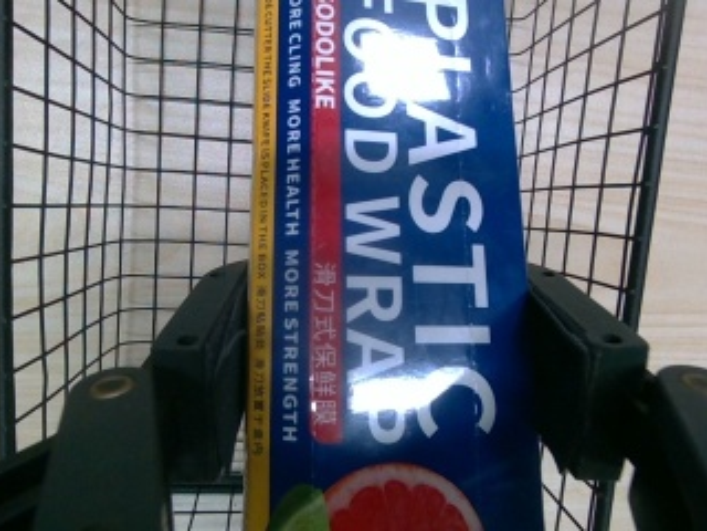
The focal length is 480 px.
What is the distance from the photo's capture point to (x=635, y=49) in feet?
0.629

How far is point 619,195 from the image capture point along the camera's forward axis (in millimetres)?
199

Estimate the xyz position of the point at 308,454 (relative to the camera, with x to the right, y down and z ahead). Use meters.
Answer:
(-0.007, 0.028, 0.070)

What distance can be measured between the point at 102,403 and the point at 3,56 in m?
0.088

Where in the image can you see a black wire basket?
[85, 200]

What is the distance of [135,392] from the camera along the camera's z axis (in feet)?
0.210

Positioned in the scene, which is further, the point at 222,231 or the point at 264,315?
the point at 222,231

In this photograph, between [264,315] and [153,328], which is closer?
[264,315]

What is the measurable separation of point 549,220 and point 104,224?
169 millimetres

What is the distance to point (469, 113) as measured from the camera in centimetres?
8.2

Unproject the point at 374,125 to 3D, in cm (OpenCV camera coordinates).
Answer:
(0.3, -2.3, 7.9)

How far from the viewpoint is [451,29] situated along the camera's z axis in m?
0.084

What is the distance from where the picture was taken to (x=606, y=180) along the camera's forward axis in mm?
198

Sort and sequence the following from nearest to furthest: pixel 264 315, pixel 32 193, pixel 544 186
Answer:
pixel 264 315, pixel 32 193, pixel 544 186

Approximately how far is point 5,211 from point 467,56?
0.105 metres

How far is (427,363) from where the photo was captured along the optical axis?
7.4cm

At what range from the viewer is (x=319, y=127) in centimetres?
7.7

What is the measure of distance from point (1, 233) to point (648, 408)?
131mm
